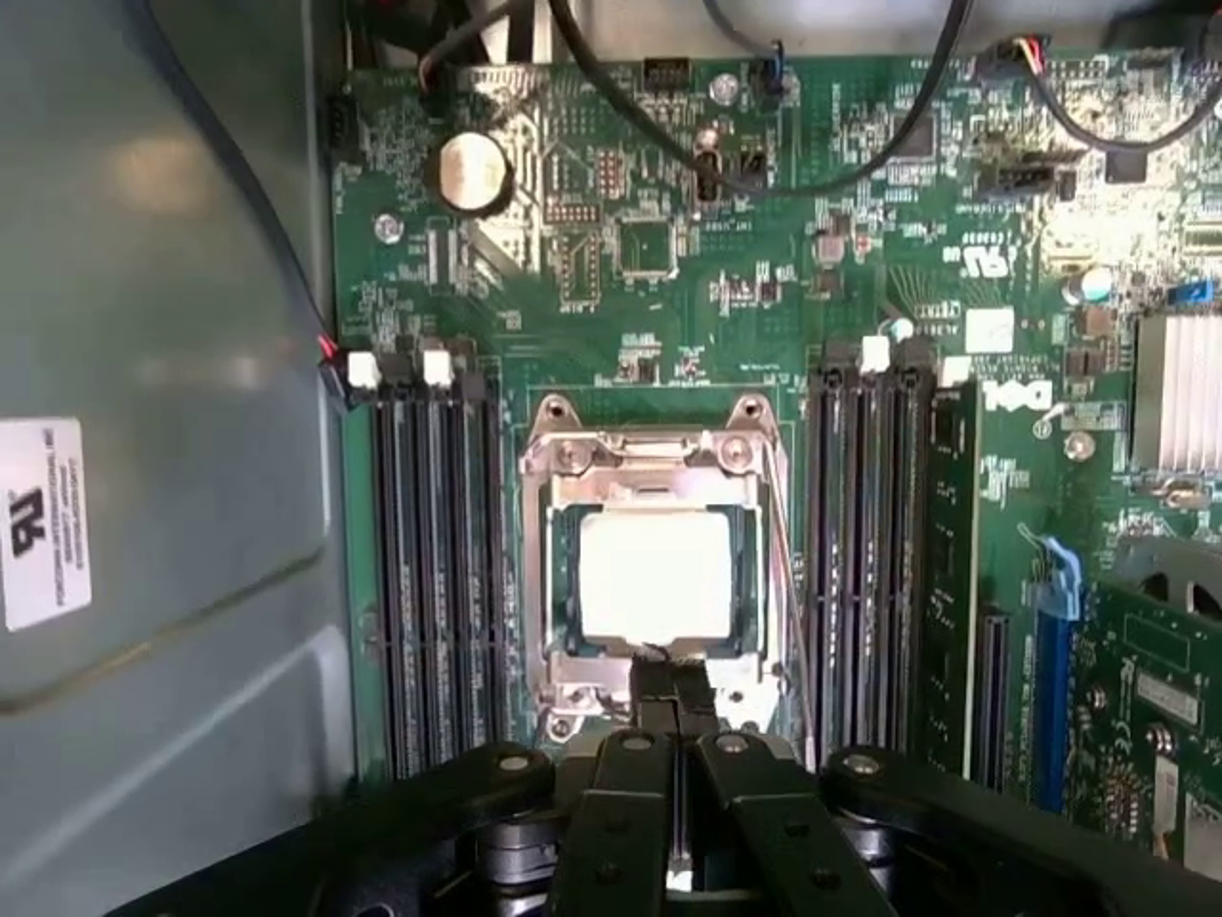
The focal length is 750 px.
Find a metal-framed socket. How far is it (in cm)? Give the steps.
Location: (648, 442)
Endpoints: (523, 570), (791, 561)
Apparent span = √((791 - 523)² + (570 - 561)²) = 268 px
Physical span ≈ 7.7 cm
Distance from the camera = focal length · physical span / apparent span = 750 · 7.7 / 268 = 21.5 cm
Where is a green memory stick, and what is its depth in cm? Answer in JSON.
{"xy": [949, 553], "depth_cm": 19.6}
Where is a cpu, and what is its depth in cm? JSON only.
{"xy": [655, 577], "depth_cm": 21.2}
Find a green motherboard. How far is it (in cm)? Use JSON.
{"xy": [613, 213], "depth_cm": 21.1}
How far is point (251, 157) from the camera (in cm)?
17.2
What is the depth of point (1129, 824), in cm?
18.2
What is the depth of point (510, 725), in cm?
22.6
